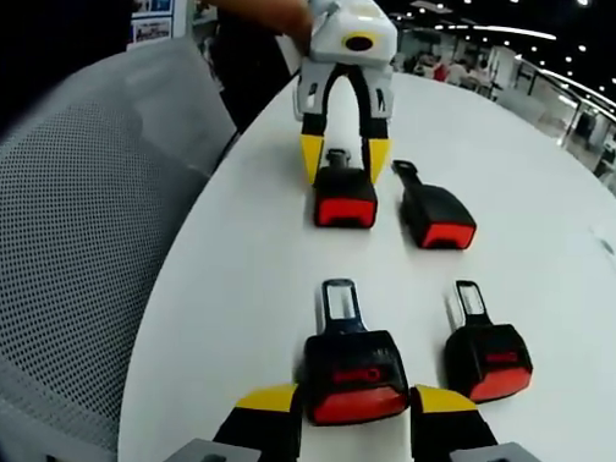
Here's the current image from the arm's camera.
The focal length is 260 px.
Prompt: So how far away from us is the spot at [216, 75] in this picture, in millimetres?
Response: Roughly 1011 mm.

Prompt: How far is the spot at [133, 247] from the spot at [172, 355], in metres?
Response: Roughly 0.11 m.

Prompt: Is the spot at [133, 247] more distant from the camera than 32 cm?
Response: No.

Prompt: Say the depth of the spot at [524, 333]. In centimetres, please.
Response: Roughly 14 cm.

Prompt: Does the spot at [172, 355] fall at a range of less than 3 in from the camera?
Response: No.

